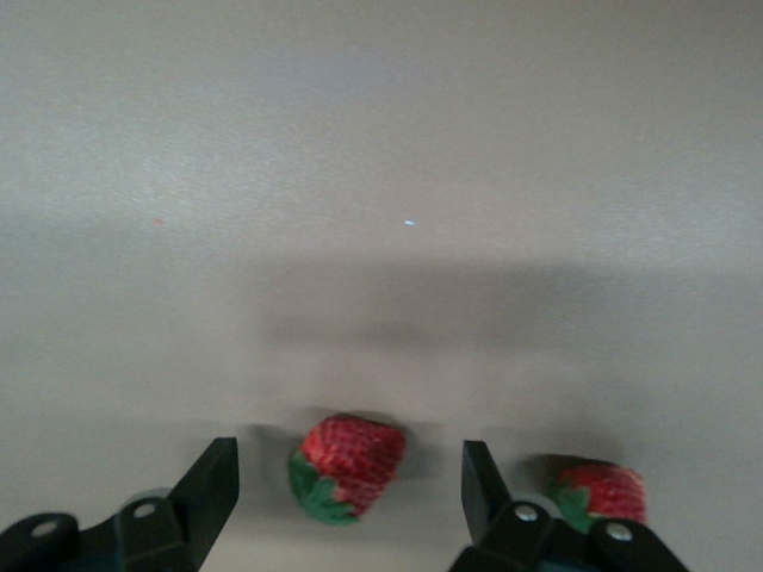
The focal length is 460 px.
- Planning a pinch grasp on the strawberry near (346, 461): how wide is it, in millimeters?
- about 29mm
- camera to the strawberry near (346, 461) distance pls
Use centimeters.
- about 13.7cm
